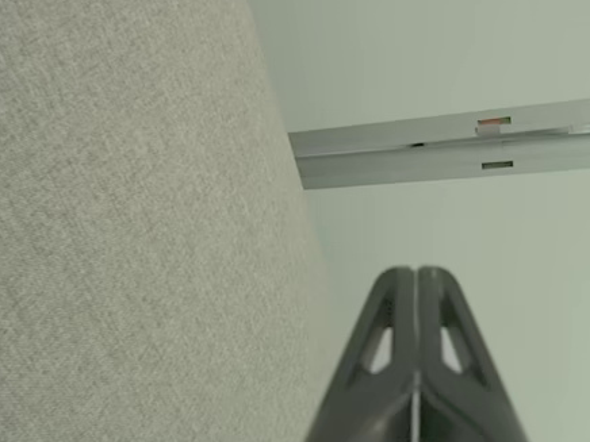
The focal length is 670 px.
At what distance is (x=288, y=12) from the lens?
0.681 metres

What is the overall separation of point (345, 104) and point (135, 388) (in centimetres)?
52.4

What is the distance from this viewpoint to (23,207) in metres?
0.206

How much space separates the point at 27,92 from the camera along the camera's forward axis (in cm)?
21.2

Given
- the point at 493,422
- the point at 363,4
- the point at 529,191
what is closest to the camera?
the point at 493,422

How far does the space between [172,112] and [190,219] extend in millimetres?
46

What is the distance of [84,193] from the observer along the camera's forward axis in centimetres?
23.0

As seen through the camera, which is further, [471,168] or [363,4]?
[471,168]

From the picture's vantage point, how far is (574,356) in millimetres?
827

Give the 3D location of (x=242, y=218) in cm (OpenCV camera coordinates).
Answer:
(-2.4, -0.2, 33.9)

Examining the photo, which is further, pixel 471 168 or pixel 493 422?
pixel 471 168

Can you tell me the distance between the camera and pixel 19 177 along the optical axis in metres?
0.205

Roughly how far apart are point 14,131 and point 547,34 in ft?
1.835

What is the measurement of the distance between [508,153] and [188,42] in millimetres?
485

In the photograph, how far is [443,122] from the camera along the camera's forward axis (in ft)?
2.305

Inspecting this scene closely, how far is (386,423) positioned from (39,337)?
0.157 meters

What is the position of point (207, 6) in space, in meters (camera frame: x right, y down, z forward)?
(-0.040, -0.105, 0.334)

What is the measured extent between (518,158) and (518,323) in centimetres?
23.9

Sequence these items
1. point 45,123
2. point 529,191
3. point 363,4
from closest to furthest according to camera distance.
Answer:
point 45,123, point 363,4, point 529,191

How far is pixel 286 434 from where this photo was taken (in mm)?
356

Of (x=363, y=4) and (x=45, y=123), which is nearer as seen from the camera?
(x=45, y=123)

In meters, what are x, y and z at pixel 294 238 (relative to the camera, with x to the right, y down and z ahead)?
(0.002, 0.010, 0.411)

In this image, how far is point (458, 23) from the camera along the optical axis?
2.109ft
